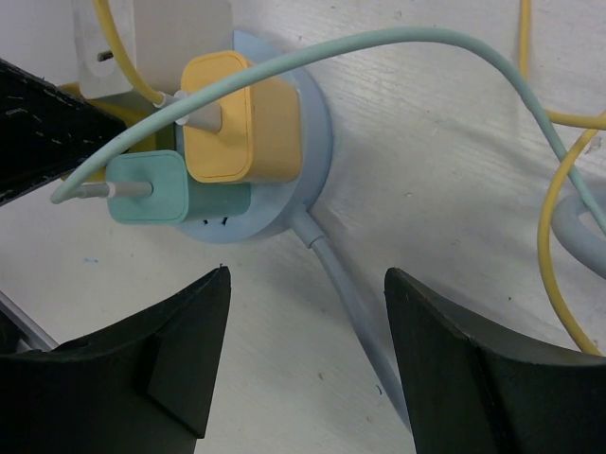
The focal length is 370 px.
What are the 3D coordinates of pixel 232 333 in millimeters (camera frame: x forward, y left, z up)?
(218, 46, -59)

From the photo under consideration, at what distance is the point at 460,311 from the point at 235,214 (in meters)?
0.104

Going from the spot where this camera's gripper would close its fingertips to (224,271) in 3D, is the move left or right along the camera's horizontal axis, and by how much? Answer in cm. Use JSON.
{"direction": "left", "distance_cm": 3.2}

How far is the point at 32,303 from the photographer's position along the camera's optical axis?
29.8cm

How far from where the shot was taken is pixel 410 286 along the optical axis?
0.120 meters

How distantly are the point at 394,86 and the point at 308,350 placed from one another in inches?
5.45

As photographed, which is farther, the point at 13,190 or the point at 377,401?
the point at 377,401

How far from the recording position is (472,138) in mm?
157

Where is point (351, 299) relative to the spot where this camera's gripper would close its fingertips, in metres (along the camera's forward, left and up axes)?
(0.029, -0.021, -0.014)

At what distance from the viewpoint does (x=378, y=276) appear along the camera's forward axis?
0.588 ft

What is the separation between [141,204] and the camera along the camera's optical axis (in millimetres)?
140

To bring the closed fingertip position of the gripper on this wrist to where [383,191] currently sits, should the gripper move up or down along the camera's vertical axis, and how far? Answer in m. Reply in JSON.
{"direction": "up", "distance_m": 0.037}

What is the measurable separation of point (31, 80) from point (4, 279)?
0.273 metres

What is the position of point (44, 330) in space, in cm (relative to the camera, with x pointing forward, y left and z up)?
(29.5, 21.3, -7.8)

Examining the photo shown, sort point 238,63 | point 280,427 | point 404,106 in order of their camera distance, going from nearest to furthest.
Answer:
point 238,63 → point 404,106 → point 280,427

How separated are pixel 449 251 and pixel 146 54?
0.141 meters

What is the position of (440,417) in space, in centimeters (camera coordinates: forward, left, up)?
(8.8, -3.1, -4.4)

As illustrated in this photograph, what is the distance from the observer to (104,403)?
0.060 meters

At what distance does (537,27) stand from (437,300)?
0.118 m

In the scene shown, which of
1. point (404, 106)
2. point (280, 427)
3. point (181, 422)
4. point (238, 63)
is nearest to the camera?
point (181, 422)

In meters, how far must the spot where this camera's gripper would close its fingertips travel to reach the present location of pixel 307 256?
0.044

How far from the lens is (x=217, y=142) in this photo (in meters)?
0.123

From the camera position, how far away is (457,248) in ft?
0.537

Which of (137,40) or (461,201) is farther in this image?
(461,201)

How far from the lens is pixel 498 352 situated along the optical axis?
0.067 m

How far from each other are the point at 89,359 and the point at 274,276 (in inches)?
5.77

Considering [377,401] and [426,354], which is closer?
[426,354]
